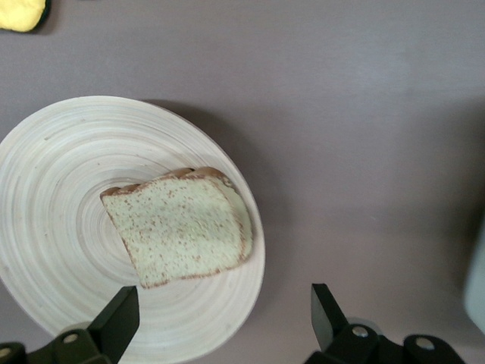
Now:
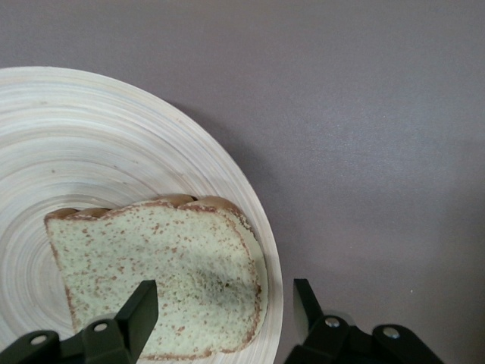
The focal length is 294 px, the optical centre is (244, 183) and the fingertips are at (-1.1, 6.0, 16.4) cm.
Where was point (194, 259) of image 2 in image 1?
[197, 211]
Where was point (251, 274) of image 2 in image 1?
[234, 216]
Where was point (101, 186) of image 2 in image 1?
[131, 169]
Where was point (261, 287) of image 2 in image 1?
[242, 224]
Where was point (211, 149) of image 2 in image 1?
[196, 135]
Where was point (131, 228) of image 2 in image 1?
[154, 196]
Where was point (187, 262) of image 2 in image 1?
[193, 213]
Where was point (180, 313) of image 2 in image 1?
[195, 247]
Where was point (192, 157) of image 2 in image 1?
[185, 142]
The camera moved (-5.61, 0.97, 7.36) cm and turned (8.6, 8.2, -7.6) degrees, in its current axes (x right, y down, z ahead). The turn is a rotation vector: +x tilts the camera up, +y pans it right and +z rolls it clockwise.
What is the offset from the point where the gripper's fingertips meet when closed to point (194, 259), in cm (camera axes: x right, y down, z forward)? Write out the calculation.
Same point in image 1: (197, 211)
Lens distortion: small
Corrected for the turn = (197, 211) rotated by (-8.6, -8.2, 7.6) degrees = (144, 248)
Parallax in x = 144 - 194 = -50 px
Pixels from centre = 144 - 244 = -100 px
Depth = (focal length · move right - pixels from centre · move ahead) / parallax = (294 · (-5.61) - (-100) · 7.36) / (-50) = (-1649.34 - (-736)) / (-50) = -913.34 / (-50) = 18.3 cm
Right of the camera = (x - centre x) · depth / focal length = (194 - 244) · 18.3 / 294 = -3.1 cm
Down from the camera = (y - centre y) · depth / focal length = (259 - 183) · 18.3 / 294 = 4.7 cm
Offset = (right, down, depth) - fingertips = (-3.1, 4.7, 18.3) - (-1.1, 6.0, 16.4) = (-2.0, -1.3, 1.9) cm
Would closing now pinch that exact spot? no
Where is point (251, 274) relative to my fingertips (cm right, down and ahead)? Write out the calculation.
Same point in image 1: (234, 216)
Lens distortion: small
Corrected for the turn = (234, 216) rotated by (-8.6, -8.2, 7.6) degrees = (183, 258)
Parallax in x = 183 - 251 = -68 px
Pixels from centre = 183 - 244 = -61 px
Depth = (focal length · move right - pixels from centre · move ahead) / parallax = (294 · (-5.61) - (-61) · 7.36) / (-68) = (-1649.34 - (-448.96)) / (-68) = -1200.38 / (-68) = 17.7 cm
Right of the camera = (x - centre x) · depth / focal length = (251 - 244) · 17.7 / 294 = 0.4 cm
Down from the camera = (y - centre y) · depth / focal length = (274 - 183) · 17.7 / 294 = 5.5 cm
Offset = (right, down, depth) - fingertips = (0.4, 5.5, 17.7) - (-1.1, 6.0, 16.4) = (1.5, -0.5, 1.3) cm
Would closing now pinch that exact spot? maybe
